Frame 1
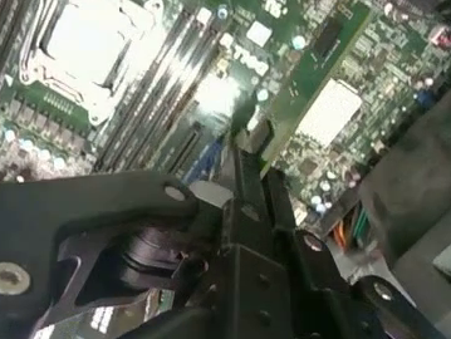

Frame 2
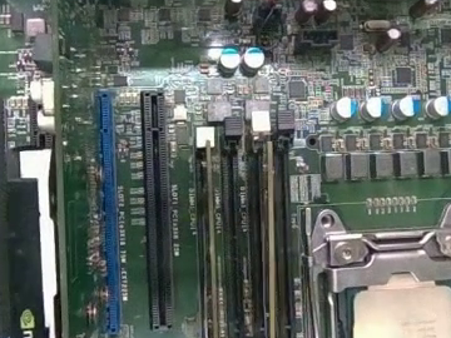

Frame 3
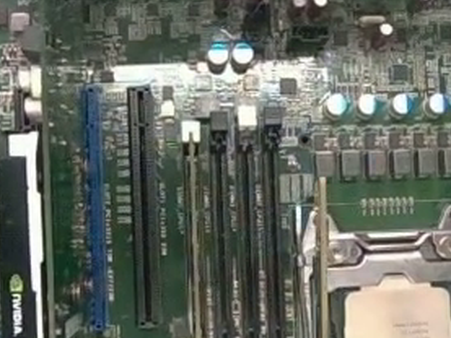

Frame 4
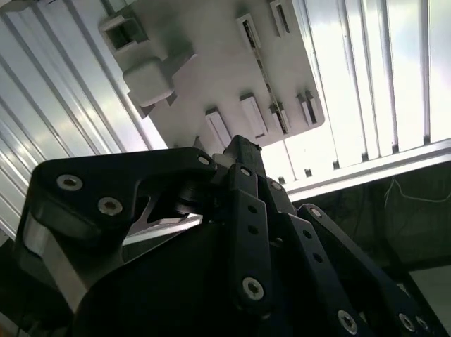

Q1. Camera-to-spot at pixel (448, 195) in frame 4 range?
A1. About 51.9 in from the camera.

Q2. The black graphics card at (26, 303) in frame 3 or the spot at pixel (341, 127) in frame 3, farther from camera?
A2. The spot at pixel (341, 127) in frame 3, by depth.

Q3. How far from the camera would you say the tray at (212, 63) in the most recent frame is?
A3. 12.7 in from the camera.

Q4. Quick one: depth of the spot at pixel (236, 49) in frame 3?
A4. I'd estimate 9.8 in.

